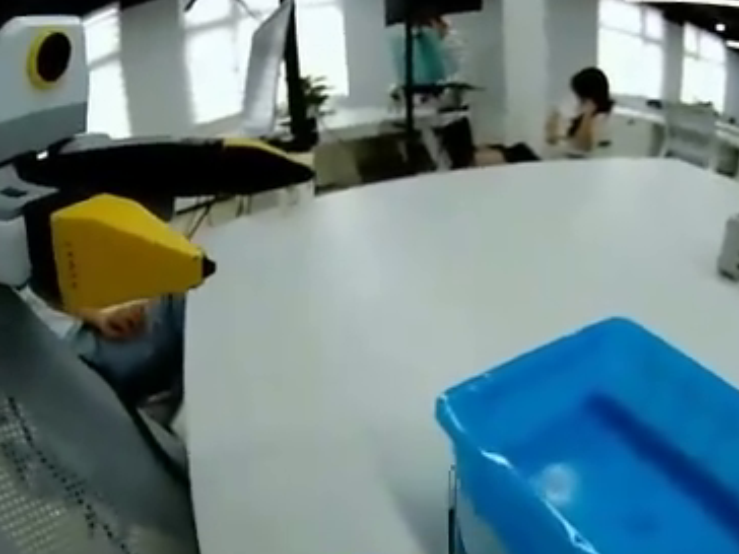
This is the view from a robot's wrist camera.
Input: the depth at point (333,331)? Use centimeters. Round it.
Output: approximately 32 centimeters
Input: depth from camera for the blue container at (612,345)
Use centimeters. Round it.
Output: approximately 19 centimeters
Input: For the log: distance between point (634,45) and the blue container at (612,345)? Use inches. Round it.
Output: approximately 242 inches
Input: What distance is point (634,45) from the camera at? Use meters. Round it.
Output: approximately 4.32 meters
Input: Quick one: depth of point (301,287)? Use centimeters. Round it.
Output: approximately 40 centimeters
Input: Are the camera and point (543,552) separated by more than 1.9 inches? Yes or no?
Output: yes
